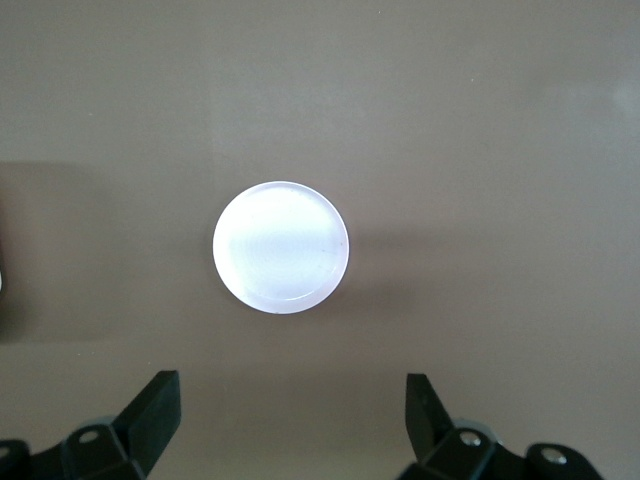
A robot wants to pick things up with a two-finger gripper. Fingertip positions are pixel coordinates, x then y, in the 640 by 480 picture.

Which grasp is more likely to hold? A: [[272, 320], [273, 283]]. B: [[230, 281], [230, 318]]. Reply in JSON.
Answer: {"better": "A", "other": "finger_hits_object"}

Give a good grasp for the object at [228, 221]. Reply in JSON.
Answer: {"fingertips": [[241, 183], [259, 211]]}

